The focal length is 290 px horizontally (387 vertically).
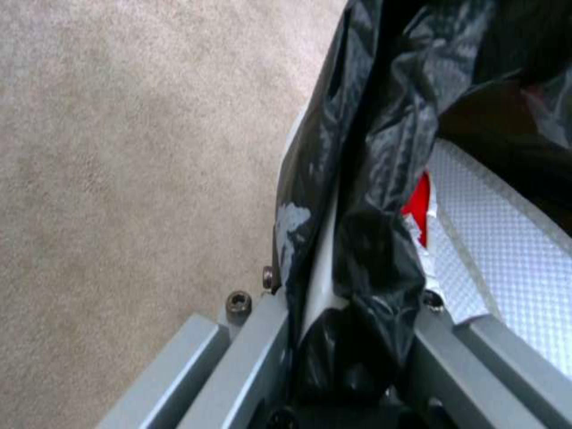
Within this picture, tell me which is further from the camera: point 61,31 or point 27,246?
point 61,31

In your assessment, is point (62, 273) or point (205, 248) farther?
point (205, 248)

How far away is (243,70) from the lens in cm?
62.8

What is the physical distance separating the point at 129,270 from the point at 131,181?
9.9 centimetres

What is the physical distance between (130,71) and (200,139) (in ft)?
0.434

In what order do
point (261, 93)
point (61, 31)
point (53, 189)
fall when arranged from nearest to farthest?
point (53, 189) < point (61, 31) < point (261, 93)

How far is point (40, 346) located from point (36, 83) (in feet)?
0.838

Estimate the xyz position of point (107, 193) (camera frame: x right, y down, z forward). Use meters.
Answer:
(-0.237, -0.018, 0.385)

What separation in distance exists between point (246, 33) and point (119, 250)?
1.584 feet

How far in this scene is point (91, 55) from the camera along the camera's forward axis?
1.426 feet

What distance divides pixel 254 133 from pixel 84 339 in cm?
38.3

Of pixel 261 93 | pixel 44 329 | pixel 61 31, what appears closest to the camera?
pixel 44 329

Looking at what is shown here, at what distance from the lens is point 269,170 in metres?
0.575

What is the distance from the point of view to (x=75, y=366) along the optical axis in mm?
307

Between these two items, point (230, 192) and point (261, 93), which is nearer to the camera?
point (230, 192)

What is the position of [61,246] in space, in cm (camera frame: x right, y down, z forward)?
(-26.1, 3.0, 33.6)

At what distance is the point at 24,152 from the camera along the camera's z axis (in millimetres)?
345

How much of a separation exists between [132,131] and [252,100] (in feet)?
0.833

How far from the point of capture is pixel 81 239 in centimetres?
35.0

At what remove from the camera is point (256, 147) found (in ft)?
1.885

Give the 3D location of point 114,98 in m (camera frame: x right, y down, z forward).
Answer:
(-0.257, -0.129, 0.434)

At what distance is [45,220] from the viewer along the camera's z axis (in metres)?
0.335

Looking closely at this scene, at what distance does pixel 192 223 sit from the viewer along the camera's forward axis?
442 millimetres
